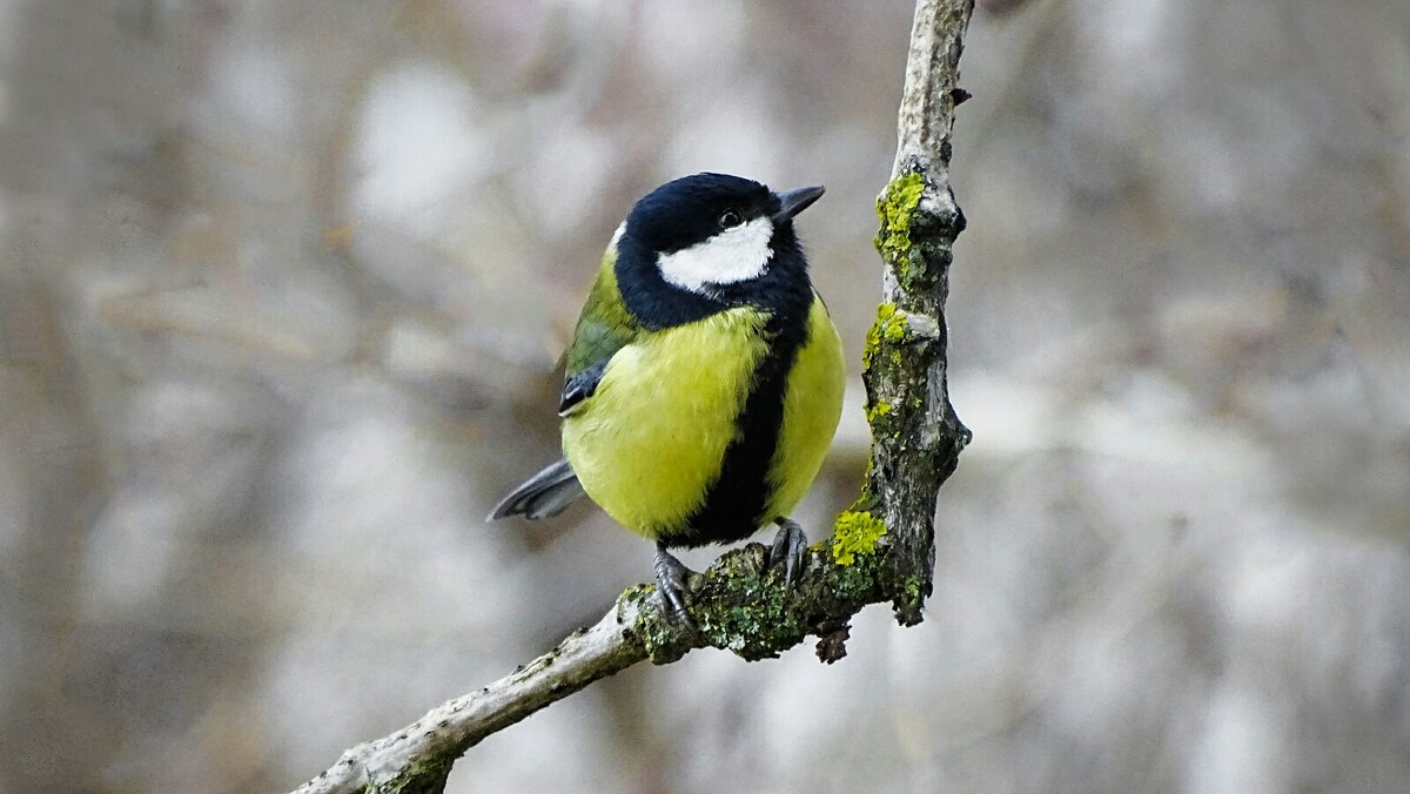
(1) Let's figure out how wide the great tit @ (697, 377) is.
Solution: About 5.2 centimeters.
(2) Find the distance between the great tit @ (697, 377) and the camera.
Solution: About 34.9 centimeters.
